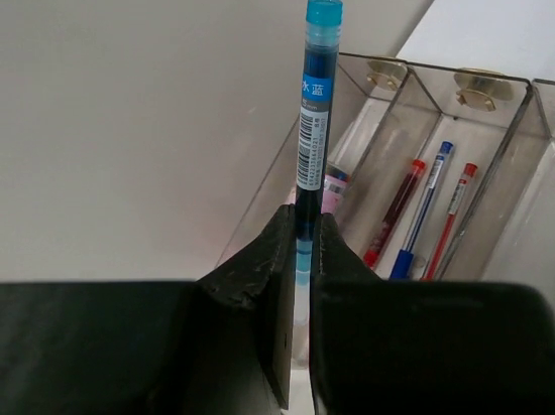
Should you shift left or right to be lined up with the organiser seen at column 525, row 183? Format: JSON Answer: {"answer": "right"}
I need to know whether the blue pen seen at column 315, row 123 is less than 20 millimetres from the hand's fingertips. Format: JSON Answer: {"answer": false}
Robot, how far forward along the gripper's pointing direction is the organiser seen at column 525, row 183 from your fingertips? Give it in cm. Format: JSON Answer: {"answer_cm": 7.3}
